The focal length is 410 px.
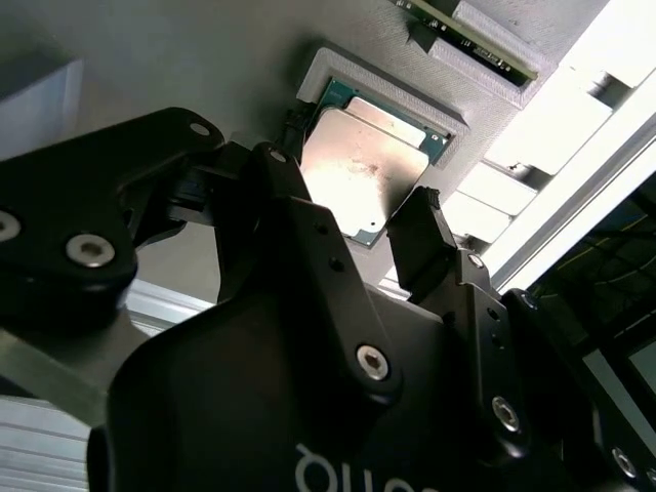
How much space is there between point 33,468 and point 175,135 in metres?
0.376

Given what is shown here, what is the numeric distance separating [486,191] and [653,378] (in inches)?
46.39

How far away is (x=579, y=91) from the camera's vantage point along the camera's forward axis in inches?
5.83

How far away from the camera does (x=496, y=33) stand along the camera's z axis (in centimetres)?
10.7

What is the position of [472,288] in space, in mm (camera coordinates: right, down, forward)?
(38, 12, 106)

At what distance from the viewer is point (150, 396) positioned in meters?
0.057

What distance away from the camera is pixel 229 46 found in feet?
0.429

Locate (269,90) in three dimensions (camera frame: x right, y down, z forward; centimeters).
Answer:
(-1.9, -5.3, 14.0)

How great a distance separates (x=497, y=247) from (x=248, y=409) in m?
0.163

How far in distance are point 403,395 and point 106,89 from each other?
0.448 ft

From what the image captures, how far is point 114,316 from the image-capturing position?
0.223ft

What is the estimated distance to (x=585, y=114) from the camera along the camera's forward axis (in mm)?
153

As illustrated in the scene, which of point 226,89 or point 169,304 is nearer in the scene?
point 226,89

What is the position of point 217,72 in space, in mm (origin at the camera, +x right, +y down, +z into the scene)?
(-36, -58, 135)

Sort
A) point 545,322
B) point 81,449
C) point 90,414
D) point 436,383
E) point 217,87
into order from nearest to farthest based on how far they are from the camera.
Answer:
point 90,414 < point 436,383 < point 545,322 < point 217,87 < point 81,449

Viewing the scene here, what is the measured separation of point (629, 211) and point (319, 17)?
1.310m

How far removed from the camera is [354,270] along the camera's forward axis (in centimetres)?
8.7

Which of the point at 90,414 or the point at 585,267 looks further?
the point at 585,267

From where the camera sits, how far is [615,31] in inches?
5.33

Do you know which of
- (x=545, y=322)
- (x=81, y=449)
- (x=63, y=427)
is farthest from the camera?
(x=81, y=449)

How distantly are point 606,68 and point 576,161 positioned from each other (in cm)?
3.6

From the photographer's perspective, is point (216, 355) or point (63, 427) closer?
point (216, 355)

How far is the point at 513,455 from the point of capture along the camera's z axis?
0.230ft
